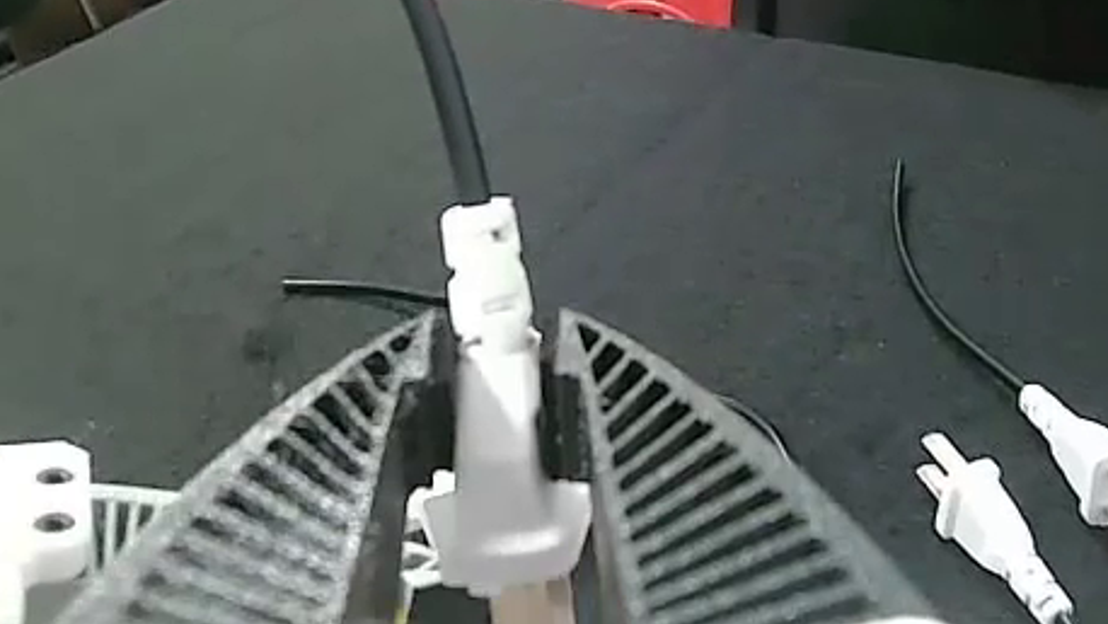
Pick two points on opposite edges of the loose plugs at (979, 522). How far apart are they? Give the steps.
True size: about 5.0 cm
Edges: (931, 432), (1025, 607)
Size in the image = sqrt((1025 - 931)^2 + (607 - 432)^2) = 199 px
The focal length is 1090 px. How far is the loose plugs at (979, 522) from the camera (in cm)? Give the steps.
Distance = focal length * true size / size in the image = 1090 * 5.0 / 199 = 27.4 cm
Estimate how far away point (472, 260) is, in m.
0.126
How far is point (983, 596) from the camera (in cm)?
26.0
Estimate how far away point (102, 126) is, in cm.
52.7
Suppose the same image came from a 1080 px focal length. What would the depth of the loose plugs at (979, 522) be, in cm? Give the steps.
Distance = focal length * true size / size in the image = 1080 * 5.0 / 199 = 27.1 cm
